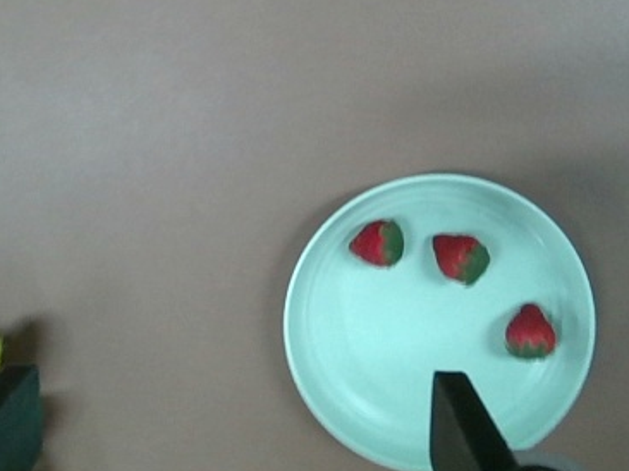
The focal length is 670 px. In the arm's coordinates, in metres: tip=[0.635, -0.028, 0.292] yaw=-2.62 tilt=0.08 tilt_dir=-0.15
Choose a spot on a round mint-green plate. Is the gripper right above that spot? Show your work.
Round mint-green plate: pixel (335, 330)
Spot straight below the gripper: (293, 232)
Gap right in the picture ≈ 0.028 m
Gap up in the picture ≈ -0.068 m
Picture right, in the arm's axes = (cos(yaw), sin(yaw)) = (cos(-2.62), sin(-2.62)) = (-0.867, -0.498)
Picture up, in the arm's axes = (-sin(yaw), cos(yaw)) = (0.498, -0.867)
Move = gap right × picture right + gap up × picture up = 0.028 × (-0.867, -0.498) + (-0.068) × (0.498, -0.867) = (-0.058, 0.045) m
Goal = tip + move = (0.635, -0.028) + (-0.058, 0.045) = (0.577, 0.017) m
Length of the move = √((-0.058)² + 0.045²) = 0.073 m
Lined up (within 0.02 m)? 0.073 ≥ 0.02, so no
